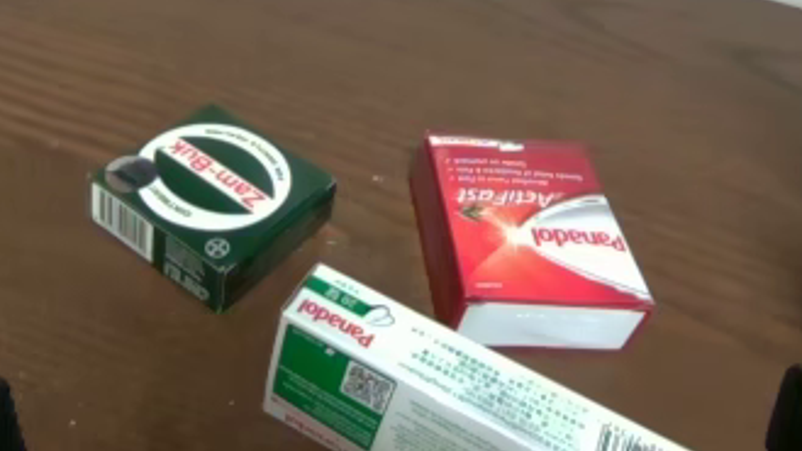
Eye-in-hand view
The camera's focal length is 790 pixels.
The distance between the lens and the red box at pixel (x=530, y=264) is 28 cm.
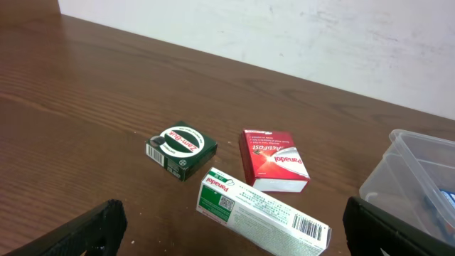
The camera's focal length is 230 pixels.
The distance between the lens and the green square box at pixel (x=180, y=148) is 28 cm.
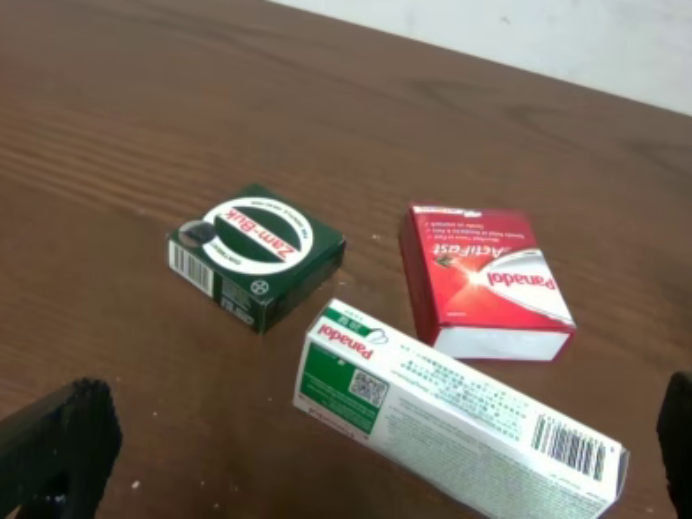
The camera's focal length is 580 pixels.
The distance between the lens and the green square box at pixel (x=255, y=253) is 28 cm.
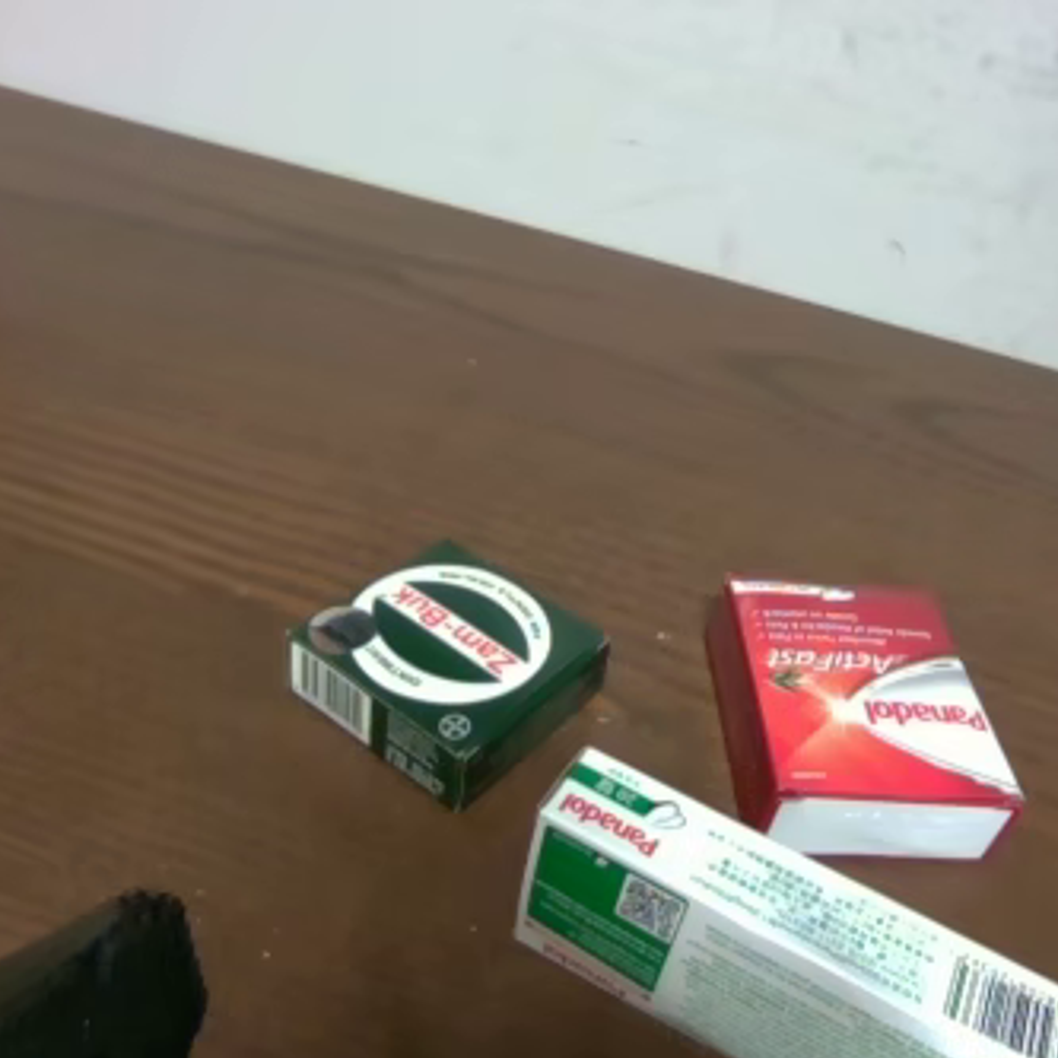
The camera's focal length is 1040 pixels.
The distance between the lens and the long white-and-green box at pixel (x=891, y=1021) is 20 cm.
